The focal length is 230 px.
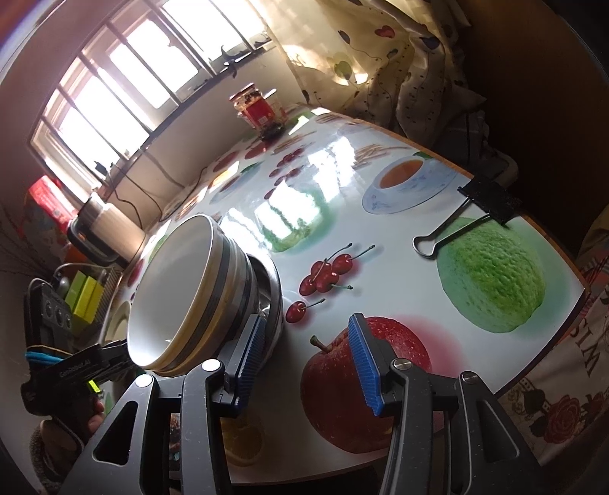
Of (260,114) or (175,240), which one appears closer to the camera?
(175,240)

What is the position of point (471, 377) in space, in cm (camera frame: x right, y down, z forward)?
(6.2, 4.4, 6.1)

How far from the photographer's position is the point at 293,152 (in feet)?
1.177

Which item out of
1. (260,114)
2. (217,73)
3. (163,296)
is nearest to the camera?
(163,296)

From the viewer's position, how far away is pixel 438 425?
0.275ft

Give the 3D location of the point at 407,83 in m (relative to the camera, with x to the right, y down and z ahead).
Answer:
(0.233, -0.393, 0.380)

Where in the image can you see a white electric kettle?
(103,229)

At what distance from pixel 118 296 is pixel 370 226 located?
26.00 inches

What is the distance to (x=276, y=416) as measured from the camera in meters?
0.134

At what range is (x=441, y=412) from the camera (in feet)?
0.287

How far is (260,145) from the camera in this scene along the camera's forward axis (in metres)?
0.489

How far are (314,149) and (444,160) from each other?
195 millimetres

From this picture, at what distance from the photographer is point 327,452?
0.340ft

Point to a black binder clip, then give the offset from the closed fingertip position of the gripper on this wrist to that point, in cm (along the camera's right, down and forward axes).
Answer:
(490,202), offset (14.2, -7.9, 0.4)

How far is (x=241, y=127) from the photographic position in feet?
2.115

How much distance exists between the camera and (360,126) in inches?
11.74

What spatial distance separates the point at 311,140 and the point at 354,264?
0.876 ft

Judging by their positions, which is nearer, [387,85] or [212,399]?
[212,399]

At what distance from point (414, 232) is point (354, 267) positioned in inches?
2.12
